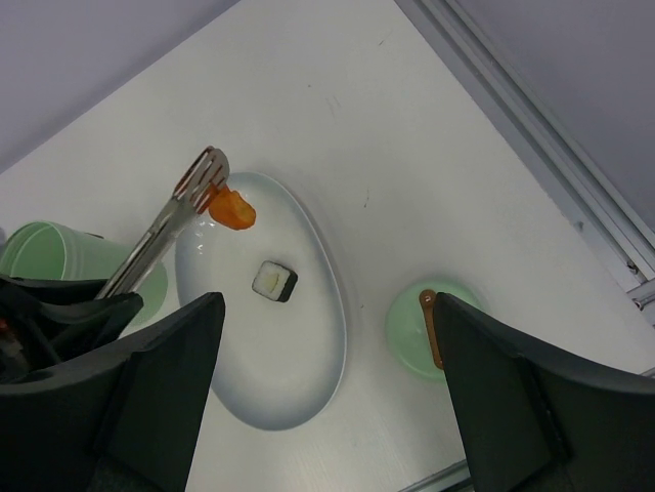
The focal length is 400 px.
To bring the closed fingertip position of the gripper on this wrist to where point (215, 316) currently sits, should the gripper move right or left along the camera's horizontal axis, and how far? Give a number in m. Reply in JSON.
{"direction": "left", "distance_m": 0.039}

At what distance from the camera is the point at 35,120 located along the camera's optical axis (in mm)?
670

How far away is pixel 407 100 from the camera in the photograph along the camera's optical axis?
0.503 meters

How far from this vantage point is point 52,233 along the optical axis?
1.462ft

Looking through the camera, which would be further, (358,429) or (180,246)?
(180,246)

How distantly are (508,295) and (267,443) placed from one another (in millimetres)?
315

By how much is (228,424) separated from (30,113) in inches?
23.69

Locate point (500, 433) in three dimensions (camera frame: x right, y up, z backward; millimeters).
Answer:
(39, -42, -91)

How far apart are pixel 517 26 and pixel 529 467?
513 mm

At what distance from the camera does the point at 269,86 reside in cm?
56.7

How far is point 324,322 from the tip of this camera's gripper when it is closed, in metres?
0.317

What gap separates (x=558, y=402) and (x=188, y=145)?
0.600 metres

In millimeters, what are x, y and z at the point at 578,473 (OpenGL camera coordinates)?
(41, -37, -66)

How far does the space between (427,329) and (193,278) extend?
29.6 centimetres

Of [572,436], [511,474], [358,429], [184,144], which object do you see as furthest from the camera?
[184,144]

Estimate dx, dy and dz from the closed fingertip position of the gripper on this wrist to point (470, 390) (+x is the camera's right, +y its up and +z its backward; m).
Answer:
(0.040, -0.019, 0.039)

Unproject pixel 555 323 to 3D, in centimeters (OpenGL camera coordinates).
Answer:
(22.8, -7.4, -40.5)

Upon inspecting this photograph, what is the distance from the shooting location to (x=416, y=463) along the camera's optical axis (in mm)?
413

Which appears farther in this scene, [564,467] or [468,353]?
[468,353]

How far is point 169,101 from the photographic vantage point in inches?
24.12

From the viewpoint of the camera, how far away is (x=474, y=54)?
49.9cm

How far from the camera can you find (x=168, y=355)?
10.0 centimetres

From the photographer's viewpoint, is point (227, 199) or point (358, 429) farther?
point (358, 429)

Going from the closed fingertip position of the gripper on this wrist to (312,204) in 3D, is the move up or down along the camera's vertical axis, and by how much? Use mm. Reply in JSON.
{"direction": "up", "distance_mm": 77}

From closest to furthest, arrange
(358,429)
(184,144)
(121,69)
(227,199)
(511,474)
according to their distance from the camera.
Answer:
(511,474) < (227,199) < (358,429) < (184,144) < (121,69)

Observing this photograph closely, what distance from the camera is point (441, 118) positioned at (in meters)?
0.485

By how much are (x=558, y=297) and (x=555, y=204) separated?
0.101m
